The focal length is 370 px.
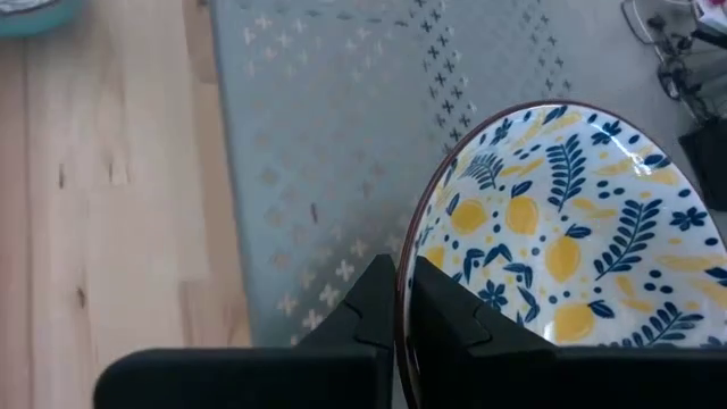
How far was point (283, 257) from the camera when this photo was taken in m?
0.273

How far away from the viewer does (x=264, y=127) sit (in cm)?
29.5

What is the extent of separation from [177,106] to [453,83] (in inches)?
10.44

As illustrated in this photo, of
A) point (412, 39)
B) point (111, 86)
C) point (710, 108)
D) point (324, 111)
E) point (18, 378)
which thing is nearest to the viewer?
point (18, 378)

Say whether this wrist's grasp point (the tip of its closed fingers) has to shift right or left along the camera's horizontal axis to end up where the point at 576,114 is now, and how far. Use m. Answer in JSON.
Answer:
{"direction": "right", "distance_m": 0.064}

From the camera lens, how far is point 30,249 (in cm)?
21.8

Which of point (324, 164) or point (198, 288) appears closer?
point (198, 288)

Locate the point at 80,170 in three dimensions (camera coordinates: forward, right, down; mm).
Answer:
(239, -187, -24)

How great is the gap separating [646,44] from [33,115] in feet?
9.142

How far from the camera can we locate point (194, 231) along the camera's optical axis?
255 millimetres

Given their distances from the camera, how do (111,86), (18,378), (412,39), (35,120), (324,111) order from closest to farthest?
1. (18,378)
2. (35,120)
3. (111,86)
4. (324,111)
5. (412,39)

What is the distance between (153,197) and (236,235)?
6.1 cm

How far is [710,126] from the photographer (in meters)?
1.918

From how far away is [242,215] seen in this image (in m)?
0.270

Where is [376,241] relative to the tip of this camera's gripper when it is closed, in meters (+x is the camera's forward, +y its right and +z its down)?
(0.195, -0.002, 0.009)

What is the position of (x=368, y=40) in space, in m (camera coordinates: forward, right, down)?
(0.360, 0.003, -0.164)

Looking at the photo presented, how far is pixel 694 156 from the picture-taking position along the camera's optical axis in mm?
1981

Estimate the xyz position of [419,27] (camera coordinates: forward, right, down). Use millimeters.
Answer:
(391, 58, -192)

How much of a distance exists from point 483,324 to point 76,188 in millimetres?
271

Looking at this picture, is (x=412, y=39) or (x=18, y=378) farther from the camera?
(x=412, y=39)

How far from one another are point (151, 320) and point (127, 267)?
0.038 m

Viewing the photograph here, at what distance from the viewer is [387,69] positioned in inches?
14.13

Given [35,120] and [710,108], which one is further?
[710,108]

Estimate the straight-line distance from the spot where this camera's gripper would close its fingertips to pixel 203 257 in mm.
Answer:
189

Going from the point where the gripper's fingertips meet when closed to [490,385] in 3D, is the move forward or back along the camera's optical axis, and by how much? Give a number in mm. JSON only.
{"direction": "back", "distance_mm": 59}

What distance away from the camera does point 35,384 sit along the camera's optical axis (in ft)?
0.667

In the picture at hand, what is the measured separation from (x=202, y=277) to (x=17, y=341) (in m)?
0.100
